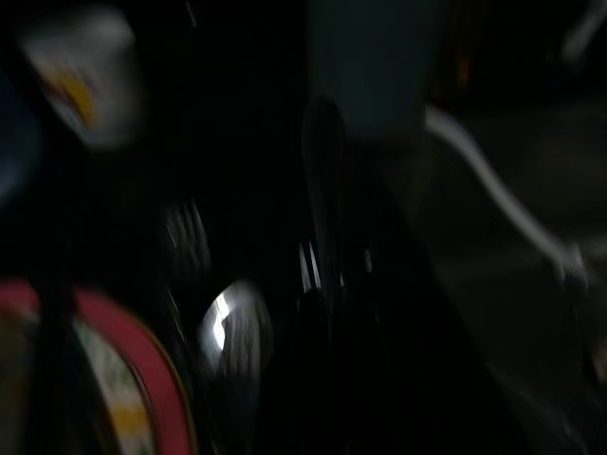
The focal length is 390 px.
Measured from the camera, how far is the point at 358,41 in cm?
28.2

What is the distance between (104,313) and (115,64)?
218 mm

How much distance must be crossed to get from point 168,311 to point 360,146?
231 millimetres

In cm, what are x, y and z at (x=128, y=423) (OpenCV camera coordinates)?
(-6.7, 7.5, 14.6)

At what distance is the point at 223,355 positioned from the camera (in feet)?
0.570

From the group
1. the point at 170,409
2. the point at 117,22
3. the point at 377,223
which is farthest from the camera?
the point at 117,22

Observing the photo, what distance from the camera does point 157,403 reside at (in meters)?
0.150

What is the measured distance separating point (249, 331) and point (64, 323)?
0.083 m

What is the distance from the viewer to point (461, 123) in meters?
0.381

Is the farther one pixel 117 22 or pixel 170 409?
pixel 117 22

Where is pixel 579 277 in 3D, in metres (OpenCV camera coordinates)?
(0.339, 0.061, 0.467)

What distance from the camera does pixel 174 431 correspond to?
0.473ft

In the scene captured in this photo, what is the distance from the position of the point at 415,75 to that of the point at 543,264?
1.015ft

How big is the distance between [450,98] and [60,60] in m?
0.353

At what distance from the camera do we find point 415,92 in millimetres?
326

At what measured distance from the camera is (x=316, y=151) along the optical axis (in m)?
0.102

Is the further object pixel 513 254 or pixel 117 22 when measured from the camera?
pixel 513 254

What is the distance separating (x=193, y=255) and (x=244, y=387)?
0.276ft

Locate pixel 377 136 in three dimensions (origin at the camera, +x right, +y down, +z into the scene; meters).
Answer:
(0.066, -0.083, 0.349)

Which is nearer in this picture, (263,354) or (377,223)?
(263,354)

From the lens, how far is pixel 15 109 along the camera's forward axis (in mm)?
286

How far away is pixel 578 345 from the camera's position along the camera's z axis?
1.417 feet

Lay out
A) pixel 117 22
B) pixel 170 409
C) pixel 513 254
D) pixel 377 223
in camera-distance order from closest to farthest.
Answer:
pixel 170 409, pixel 377 223, pixel 117 22, pixel 513 254
